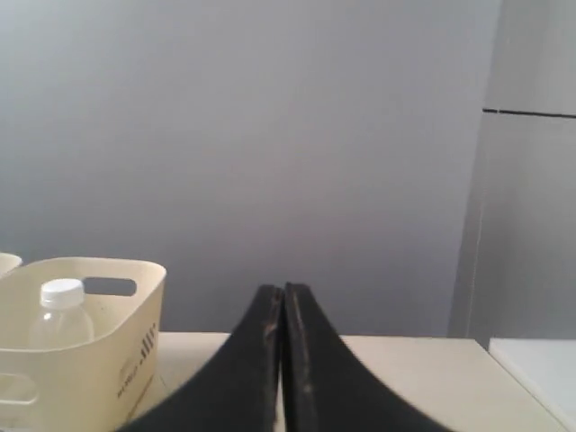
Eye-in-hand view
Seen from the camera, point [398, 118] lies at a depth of 99 cm.
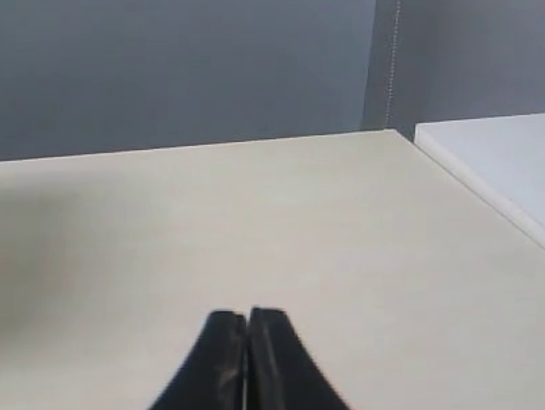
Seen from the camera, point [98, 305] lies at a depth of 47 cm.
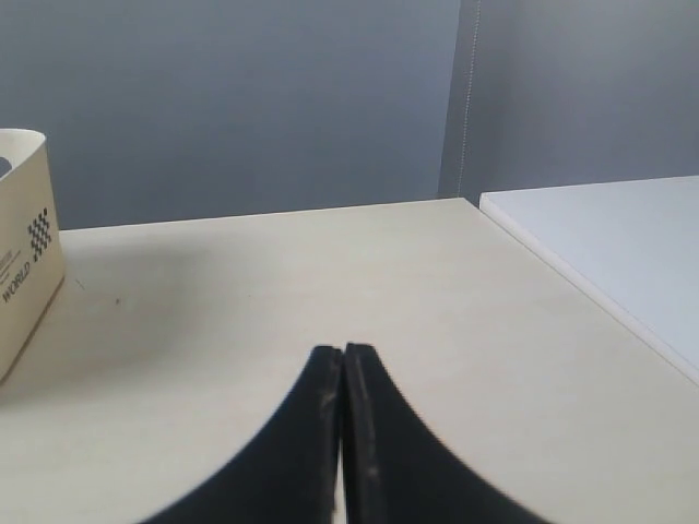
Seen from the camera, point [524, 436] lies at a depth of 38 cm.
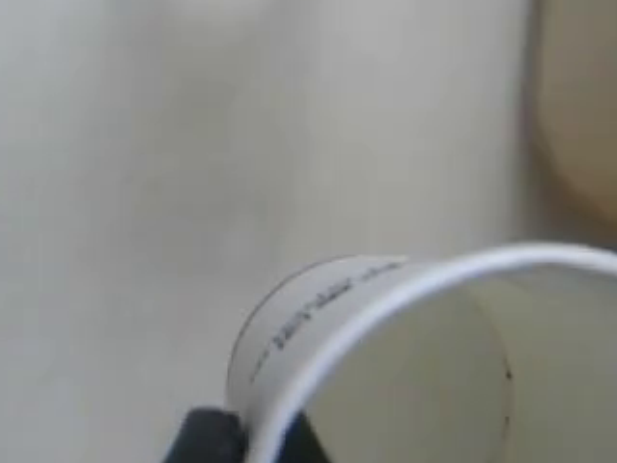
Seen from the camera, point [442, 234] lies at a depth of 31 cm.
